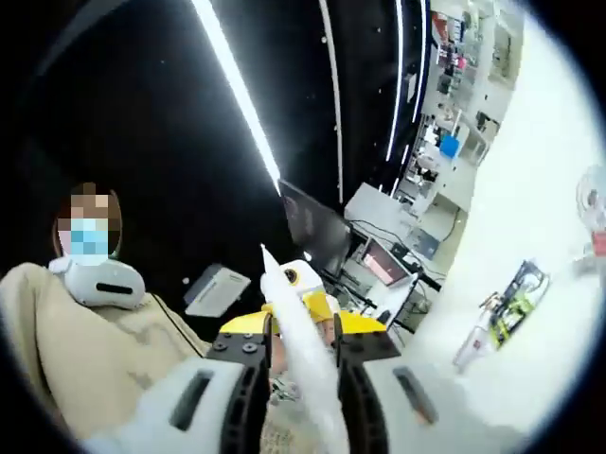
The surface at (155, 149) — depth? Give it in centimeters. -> 144 cm
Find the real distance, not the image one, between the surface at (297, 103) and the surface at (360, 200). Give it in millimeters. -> 3255 mm
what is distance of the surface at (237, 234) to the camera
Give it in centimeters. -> 291 cm
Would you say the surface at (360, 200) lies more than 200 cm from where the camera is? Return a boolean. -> True
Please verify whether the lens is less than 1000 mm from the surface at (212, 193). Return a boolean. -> False
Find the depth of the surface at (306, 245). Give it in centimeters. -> 113 cm
